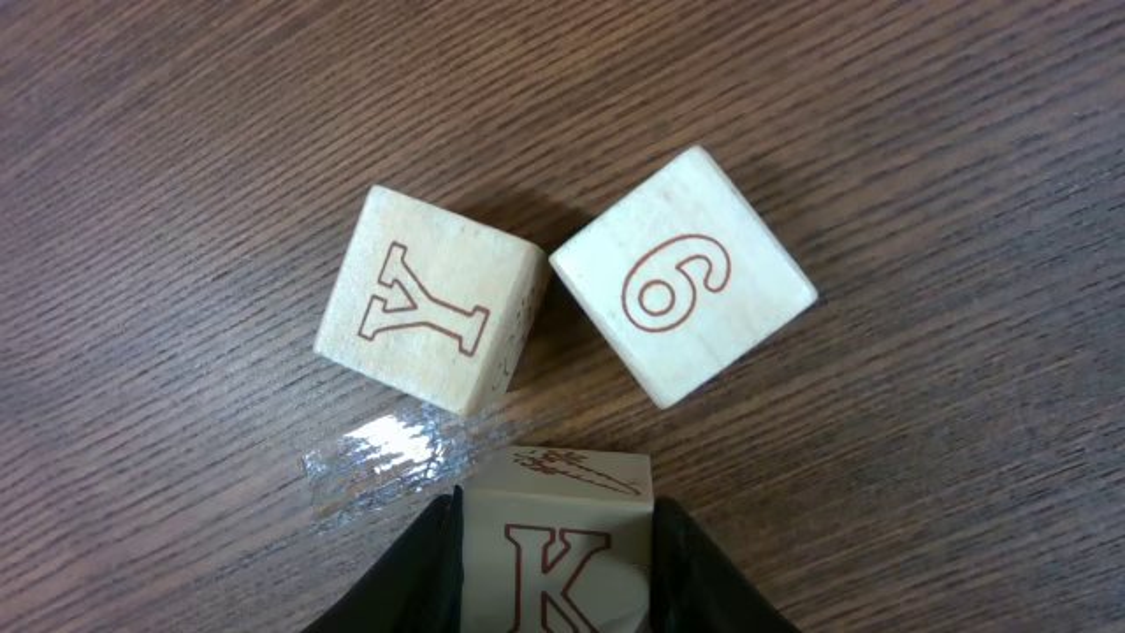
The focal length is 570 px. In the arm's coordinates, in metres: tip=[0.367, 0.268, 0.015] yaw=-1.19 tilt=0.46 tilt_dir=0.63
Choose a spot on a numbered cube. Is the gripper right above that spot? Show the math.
Numbered cube: pixel (443, 278)
Spot straight below the gripper: (555, 524)
Error right in the picture: about -0.017 m
Error up in the picture: about 0.040 m
Picture right, in the arm's axes = (cos(yaw), sin(yaw)) = (cos(-1.19), sin(-1.19)) = (0.372, -0.928)
Picture up, in the arm's axes = (-sin(yaw), cos(yaw)) = (0.928, 0.372)
Move = error right * picture right + error up * picture up = -0.017 * (0.372, -0.928) + 0.040 * (0.928, 0.372) = (0.031, 0.031) m
Goal = tip + move = (0.367, 0.268) + (0.031, 0.031) = (0.398, 0.299) m
Distance to move = sqrt(0.031^2 + 0.031^2) = 0.044 m
Lined up (within 0.02 m)? 0.044 >= 0.02, so no
